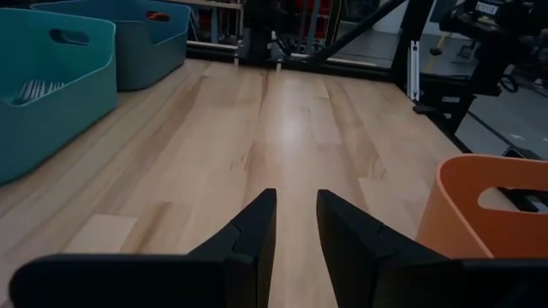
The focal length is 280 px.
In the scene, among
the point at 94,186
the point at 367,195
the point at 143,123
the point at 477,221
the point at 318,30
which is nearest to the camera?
the point at 477,221

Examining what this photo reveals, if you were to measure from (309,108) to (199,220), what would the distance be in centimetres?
32.7

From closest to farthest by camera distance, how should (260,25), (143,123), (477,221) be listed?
(477,221)
(143,123)
(260,25)

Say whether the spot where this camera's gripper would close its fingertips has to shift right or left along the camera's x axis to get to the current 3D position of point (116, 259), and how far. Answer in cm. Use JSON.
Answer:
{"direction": "left", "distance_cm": 3.0}

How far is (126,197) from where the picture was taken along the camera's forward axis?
282 mm

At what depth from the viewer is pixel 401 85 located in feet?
2.35

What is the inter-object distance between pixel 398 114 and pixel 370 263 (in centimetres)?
54.9

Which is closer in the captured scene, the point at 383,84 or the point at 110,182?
the point at 110,182

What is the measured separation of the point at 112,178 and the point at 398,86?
2.192 feet

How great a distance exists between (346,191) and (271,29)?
1.650 ft

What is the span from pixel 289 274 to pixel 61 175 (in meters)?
0.26

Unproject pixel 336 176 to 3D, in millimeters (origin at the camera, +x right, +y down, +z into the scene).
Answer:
(78, 25, 354)

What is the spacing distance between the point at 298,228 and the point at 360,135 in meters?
0.24

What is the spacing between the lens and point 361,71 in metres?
0.72

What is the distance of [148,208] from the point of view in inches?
10.73

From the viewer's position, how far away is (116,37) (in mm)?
426

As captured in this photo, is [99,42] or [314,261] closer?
[314,261]

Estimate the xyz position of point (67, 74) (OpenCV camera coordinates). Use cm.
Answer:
(-33.4, -13.1, 43.9)

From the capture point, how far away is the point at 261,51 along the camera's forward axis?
0.69 m

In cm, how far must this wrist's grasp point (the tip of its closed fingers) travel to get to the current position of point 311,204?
19.9

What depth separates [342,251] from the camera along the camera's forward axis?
78 millimetres

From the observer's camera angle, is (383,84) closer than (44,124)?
No

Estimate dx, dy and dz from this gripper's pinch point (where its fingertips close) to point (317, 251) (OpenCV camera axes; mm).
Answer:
(28, 67, 144)

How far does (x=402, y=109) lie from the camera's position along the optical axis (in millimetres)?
576

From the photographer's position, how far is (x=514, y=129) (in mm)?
2828

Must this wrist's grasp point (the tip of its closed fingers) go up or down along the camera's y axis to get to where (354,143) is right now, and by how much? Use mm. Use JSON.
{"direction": "up", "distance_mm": 40}

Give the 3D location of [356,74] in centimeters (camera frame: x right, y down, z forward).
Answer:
(21.2, -21.5, 72.5)
